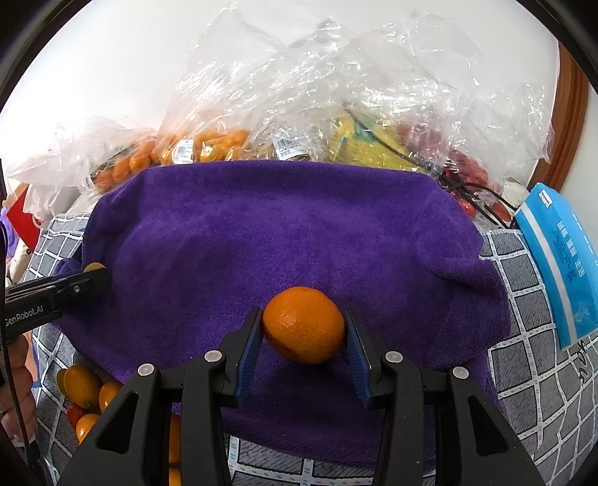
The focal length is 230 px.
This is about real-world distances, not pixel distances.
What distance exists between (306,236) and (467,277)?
120 mm

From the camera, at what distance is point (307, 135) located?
0.225m

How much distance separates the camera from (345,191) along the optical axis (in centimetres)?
19.8

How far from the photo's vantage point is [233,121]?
0.855ft

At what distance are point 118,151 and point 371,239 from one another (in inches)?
15.40

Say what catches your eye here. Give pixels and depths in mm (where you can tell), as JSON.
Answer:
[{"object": "blue packet", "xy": [561, 261]}, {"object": "orange mandarin", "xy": [304, 324], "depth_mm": 95}, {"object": "kumquat", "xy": [93, 266]}]

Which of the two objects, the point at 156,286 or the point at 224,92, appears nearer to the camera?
the point at 156,286

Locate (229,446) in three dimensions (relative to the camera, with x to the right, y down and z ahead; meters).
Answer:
(-0.042, 0.108, 0.092)

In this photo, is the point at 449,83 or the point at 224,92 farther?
the point at 224,92

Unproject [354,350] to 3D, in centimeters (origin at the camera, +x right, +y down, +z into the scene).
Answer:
(2.1, 3.9, 8.7)

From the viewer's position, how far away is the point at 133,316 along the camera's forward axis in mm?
139

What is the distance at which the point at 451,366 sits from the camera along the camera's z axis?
90mm

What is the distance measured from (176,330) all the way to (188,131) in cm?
27.9

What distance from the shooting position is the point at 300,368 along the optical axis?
118 mm

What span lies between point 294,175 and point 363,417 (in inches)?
7.65

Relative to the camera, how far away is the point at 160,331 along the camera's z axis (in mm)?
133

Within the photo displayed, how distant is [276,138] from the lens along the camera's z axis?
0.234 meters

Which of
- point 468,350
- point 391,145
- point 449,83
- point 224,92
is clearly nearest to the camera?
point 468,350
